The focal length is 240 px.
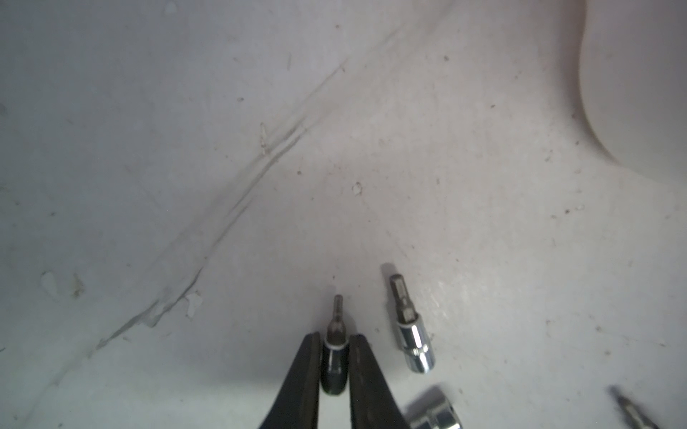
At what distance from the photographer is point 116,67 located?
3.24 inches

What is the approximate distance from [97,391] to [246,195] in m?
0.10

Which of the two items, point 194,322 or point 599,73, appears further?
point 194,322

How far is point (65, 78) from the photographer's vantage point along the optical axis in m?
0.08

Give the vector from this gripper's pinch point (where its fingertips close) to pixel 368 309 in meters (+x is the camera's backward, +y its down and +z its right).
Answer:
(0.000, -0.014, 0.012)

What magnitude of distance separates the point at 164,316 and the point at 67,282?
39mm

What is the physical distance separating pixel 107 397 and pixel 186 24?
14.1 centimetres

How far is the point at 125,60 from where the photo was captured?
0.08 metres

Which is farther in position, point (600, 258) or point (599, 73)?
point (600, 258)

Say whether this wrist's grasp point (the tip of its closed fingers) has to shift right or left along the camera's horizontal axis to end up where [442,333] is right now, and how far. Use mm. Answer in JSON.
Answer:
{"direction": "right", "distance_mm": 42}

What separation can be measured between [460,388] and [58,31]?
19.3 centimetres

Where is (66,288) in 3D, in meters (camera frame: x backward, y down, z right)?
(-0.094, 0.029, -0.106)

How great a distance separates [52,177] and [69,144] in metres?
0.01

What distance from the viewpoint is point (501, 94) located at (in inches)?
3.25

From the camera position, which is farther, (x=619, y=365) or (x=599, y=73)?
(x=619, y=365)

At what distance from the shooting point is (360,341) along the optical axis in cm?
8.9

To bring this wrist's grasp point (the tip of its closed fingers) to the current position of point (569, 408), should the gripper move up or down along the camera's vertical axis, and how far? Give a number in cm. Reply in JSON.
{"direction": "down", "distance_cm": 2.8}

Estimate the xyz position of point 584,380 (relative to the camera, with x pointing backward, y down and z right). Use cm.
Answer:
(-10.0, 6.6, 10.3)

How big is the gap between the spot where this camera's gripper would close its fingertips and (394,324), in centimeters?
2.4

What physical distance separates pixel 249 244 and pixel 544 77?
117 millimetres

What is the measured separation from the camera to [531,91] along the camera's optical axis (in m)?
0.08

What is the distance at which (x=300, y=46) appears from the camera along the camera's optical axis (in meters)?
0.08

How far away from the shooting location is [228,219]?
9.0cm

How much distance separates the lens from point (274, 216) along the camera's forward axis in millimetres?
90

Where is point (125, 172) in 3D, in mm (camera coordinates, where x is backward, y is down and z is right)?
(-87, -13, -77)
